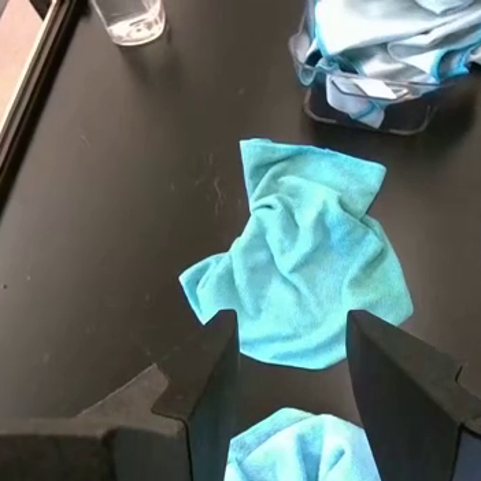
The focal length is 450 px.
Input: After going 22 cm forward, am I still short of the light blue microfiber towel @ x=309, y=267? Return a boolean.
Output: true
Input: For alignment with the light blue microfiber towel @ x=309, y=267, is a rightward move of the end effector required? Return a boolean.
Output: true
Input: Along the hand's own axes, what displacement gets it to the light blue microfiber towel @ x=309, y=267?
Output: right: 4.6 cm; down: 11.6 cm; forward: 32.7 cm
